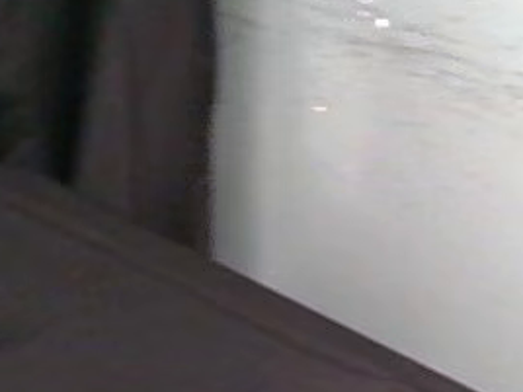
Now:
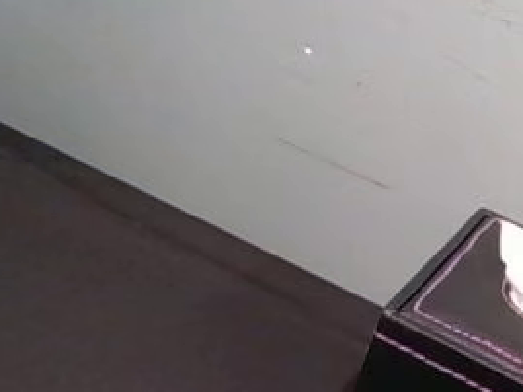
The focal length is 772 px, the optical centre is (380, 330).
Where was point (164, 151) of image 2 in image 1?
[486, 329]
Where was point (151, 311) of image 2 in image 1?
out of view
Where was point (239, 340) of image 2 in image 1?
out of view
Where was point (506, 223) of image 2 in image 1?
out of view
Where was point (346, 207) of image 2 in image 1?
out of view
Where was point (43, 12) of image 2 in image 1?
[382, 215]
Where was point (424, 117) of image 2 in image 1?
out of view
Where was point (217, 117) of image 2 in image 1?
out of view
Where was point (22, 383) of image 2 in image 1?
out of view
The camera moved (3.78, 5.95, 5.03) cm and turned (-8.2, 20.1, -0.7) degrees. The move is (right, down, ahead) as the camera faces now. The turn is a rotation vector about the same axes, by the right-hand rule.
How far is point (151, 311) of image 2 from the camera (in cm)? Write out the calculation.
Same point in image 1: out of view, so can't triangulate
Depth ~ 39.1 cm
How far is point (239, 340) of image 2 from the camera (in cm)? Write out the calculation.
Same point in image 1: out of view, so can't triangulate
Depth ~ 39.3 cm
